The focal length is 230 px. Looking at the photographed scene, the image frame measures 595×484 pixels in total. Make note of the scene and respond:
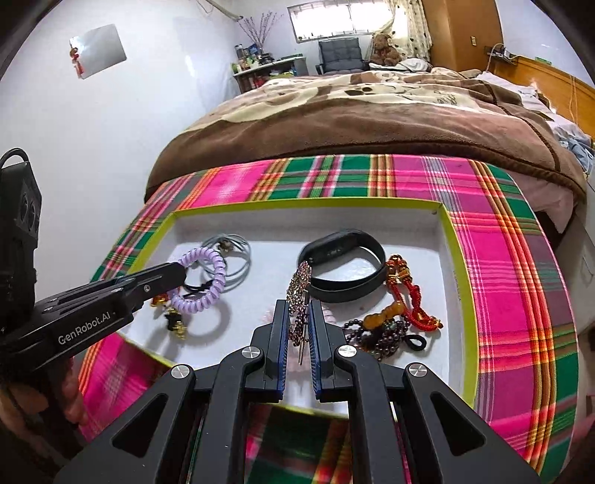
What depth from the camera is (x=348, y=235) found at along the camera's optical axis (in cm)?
17.2

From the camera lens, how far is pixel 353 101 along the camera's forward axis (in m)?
0.650

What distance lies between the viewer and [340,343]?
0.085 m

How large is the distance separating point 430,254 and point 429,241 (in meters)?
0.013

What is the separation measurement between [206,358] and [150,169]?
5.390ft

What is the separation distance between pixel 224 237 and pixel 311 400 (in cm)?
15.9

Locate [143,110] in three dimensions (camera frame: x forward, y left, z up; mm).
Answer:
(1123, 1076, 987)

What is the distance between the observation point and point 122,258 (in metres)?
0.271

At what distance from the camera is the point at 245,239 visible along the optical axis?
22.1cm

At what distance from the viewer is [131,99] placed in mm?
998

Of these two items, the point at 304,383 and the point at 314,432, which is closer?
the point at 314,432

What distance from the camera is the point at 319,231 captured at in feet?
0.665

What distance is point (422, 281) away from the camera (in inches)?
5.89

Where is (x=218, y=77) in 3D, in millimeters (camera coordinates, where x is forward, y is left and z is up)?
(1755, 793, 1766)

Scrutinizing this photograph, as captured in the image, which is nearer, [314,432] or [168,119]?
[314,432]

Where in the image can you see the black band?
[348,274]

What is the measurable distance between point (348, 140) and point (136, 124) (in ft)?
4.832

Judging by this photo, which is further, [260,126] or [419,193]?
[260,126]
